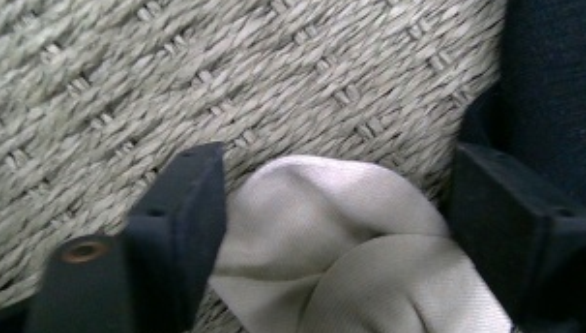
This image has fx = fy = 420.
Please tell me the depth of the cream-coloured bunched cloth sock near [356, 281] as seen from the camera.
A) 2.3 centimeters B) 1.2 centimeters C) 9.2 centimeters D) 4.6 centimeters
C
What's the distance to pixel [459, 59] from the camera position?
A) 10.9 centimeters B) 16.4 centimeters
A
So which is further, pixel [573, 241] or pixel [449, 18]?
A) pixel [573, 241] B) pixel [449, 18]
B
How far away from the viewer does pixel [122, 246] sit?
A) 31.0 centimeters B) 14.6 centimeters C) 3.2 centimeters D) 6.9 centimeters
D
